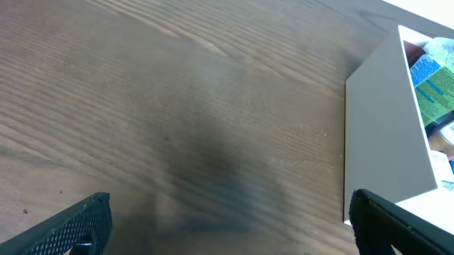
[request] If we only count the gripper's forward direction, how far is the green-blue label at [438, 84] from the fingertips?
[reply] 15.2 centimeters
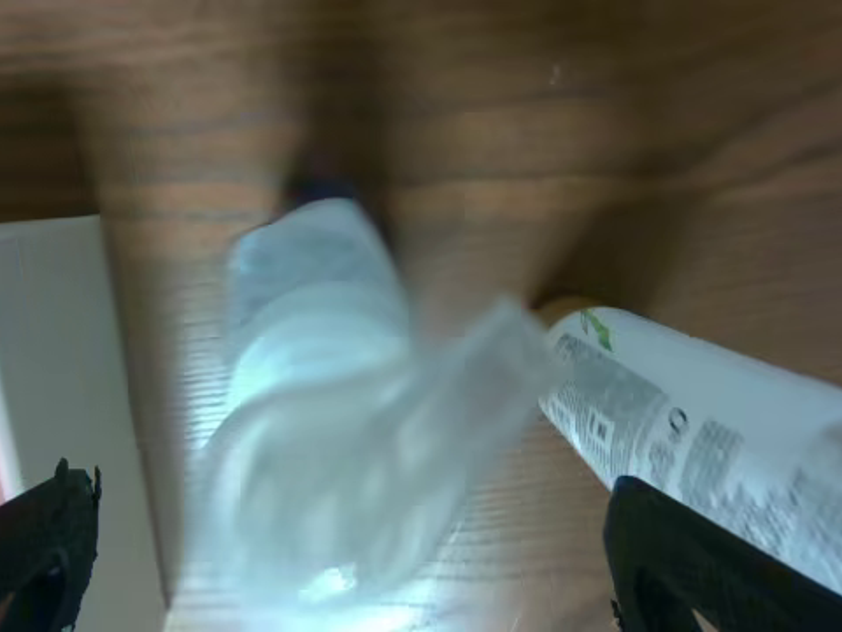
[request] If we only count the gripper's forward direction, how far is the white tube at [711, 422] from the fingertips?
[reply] 4.0 centimeters
